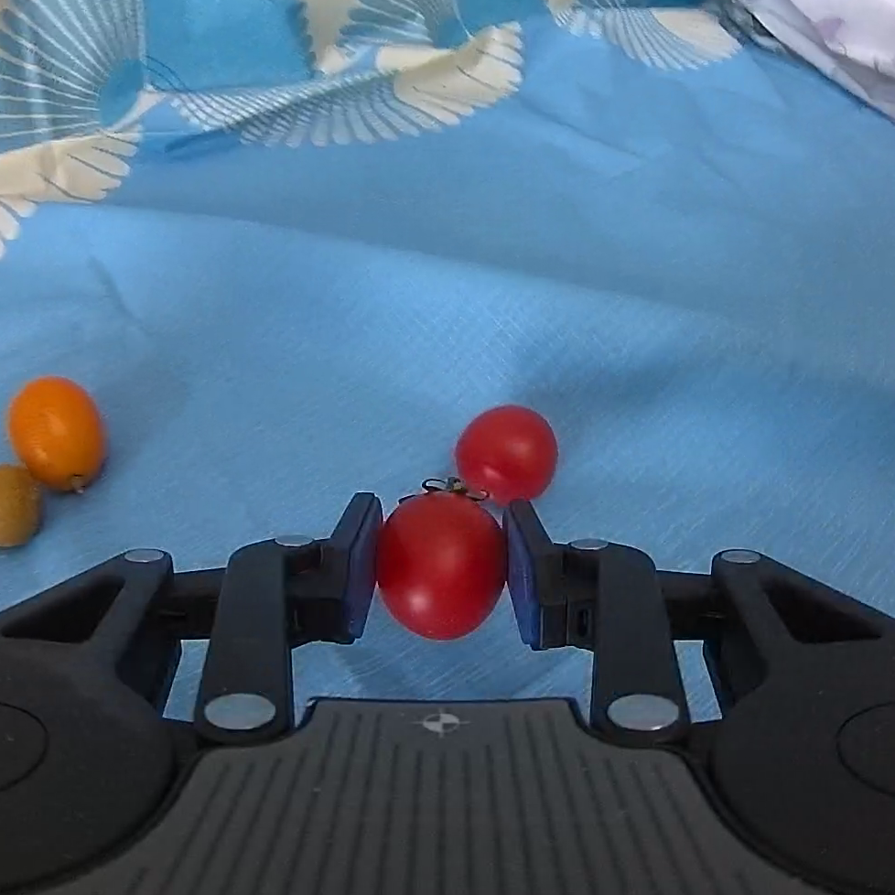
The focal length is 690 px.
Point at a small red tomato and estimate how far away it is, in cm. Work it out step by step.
Position in the image: (509, 447)
Edge pixels: (468, 425), (550, 480)
Apparent span = √((550 - 468)² + (480 - 425)²) = 99 px
True span ≈ 2.9 cm
Depth = focal length × true span / apparent span = 690 × 2.9 / 99 = 20.2 cm
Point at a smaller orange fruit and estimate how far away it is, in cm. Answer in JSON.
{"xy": [57, 431], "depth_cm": 20.0}
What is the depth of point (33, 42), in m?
0.372
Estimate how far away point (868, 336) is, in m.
0.263
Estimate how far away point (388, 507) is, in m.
0.202
